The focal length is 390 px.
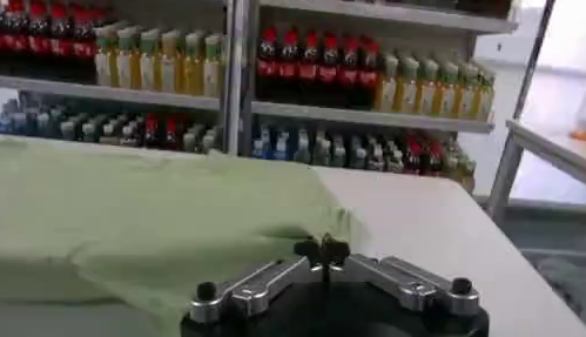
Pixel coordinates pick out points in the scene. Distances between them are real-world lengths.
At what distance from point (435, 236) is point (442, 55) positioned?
1313 mm

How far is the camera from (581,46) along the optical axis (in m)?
1.848

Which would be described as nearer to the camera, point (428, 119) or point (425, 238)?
point (425, 238)

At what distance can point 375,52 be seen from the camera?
131.3cm

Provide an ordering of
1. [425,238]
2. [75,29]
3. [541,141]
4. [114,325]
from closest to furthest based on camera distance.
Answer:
[114,325]
[425,238]
[541,141]
[75,29]

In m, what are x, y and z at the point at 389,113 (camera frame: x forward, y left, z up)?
(1.372, -0.344, 0.196)

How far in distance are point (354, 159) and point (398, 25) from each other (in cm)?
59.8

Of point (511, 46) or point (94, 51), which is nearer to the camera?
point (94, 51)

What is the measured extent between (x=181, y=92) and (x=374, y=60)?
2.226 feet

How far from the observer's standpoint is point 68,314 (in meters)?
0.333

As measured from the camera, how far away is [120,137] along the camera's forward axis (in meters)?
1.411

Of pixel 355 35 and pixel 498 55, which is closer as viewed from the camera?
pixel 355 35

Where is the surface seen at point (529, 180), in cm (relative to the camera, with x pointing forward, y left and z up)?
(212.2, -133.5, -6.7)

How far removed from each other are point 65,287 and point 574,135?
4.202 feet

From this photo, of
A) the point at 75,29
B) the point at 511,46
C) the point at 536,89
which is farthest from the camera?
the point at 536,89

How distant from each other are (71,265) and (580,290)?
1395 millimetres

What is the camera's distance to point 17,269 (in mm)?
346

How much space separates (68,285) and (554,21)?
221.8 cm

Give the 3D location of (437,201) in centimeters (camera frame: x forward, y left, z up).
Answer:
(61.3, -23.2, -5.3)

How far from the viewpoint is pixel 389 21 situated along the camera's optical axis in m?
1.534

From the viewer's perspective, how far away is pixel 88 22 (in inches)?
51.97

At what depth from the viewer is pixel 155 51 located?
4.386ft

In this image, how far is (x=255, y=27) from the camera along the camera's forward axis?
1296 mm
